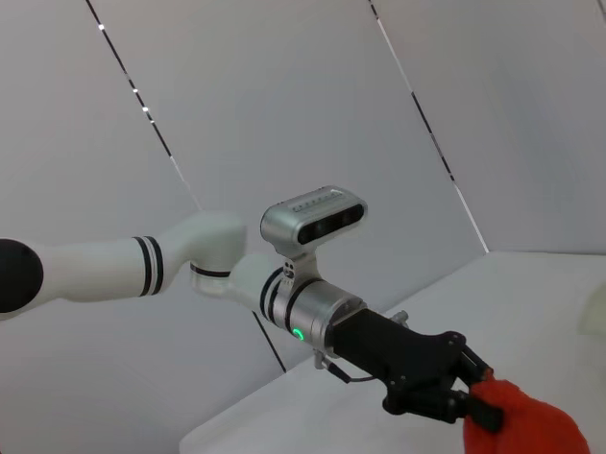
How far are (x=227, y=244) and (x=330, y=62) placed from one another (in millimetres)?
456

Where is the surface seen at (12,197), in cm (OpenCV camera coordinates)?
(-41.5, -4.3, 84.5)

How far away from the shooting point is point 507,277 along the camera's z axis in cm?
86.2

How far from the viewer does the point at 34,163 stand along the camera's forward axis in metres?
0.852

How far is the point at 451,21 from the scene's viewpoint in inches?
32.30

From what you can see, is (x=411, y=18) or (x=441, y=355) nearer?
(x=441, y=355)

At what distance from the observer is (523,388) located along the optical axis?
55.6 cm

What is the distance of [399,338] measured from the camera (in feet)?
1.548

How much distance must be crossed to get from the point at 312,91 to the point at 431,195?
27.2 cm

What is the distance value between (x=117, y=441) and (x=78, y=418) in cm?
6.7

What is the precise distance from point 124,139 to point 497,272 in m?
0.606

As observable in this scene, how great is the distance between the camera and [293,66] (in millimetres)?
949

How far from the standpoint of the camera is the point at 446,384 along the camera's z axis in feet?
1.413

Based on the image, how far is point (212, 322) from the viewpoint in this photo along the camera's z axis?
0.918m

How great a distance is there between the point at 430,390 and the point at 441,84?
23.87 inches

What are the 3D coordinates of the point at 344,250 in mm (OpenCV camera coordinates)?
(70, 41, 977)

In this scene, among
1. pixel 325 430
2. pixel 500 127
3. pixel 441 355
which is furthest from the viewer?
pixel 500 127

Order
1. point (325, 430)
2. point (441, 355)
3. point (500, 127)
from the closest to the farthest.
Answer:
1. point (441, 355)
2. point (325, 430)
3. point (500, 127)

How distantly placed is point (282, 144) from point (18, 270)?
522 millimetres

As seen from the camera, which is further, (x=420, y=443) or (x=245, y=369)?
(x=245, y=369)

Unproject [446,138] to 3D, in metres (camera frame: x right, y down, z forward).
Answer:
(0.239, -0.148, 0.973)

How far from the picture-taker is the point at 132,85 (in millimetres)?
887
